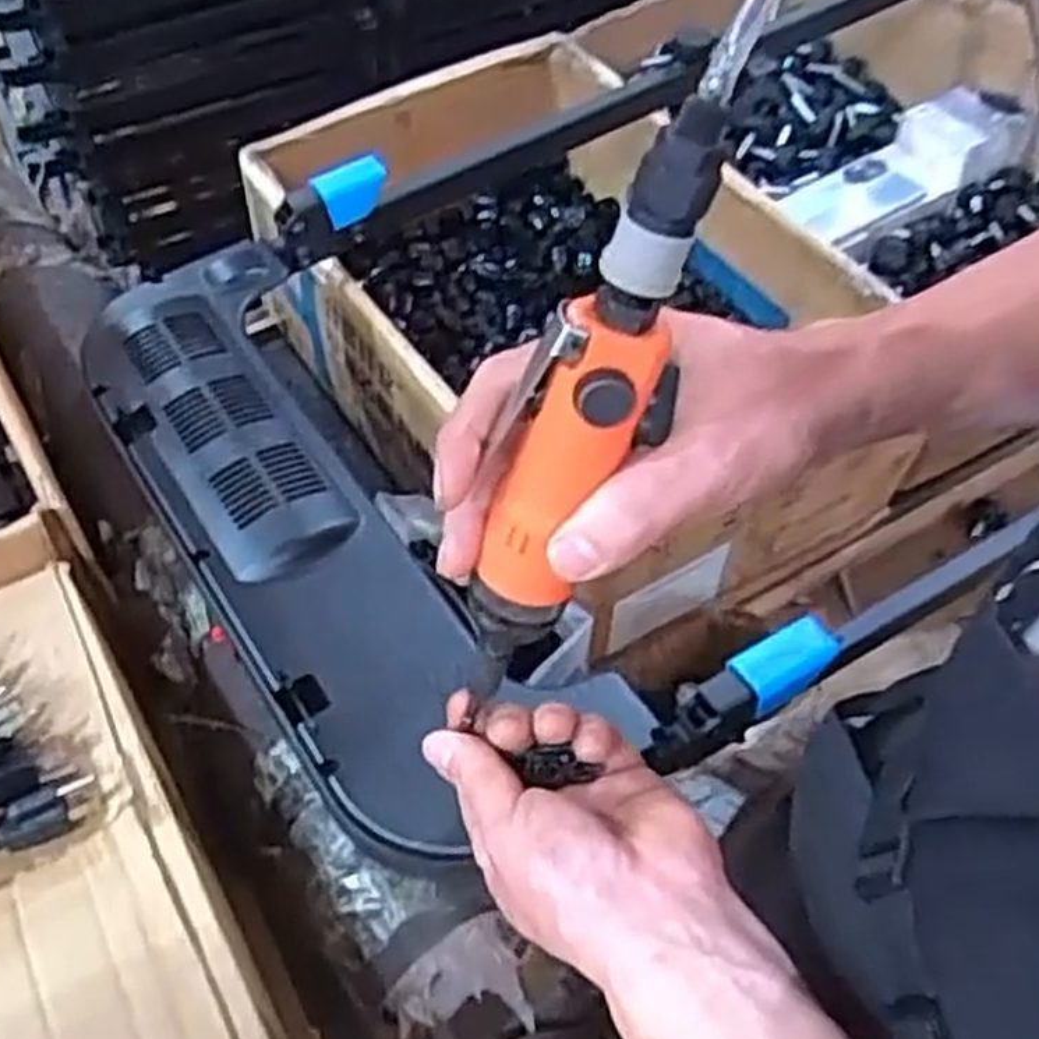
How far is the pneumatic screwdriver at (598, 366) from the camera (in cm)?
39.0
